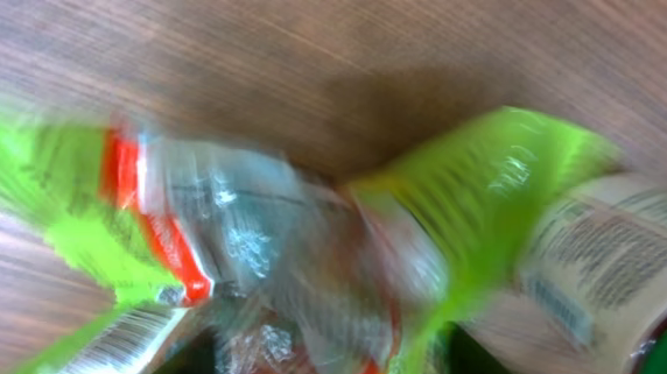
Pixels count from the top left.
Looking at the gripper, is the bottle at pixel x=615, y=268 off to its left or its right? right
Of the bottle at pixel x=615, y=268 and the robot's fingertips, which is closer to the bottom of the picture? the robot's fingertips
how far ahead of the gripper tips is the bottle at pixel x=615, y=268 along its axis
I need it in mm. 23 mm
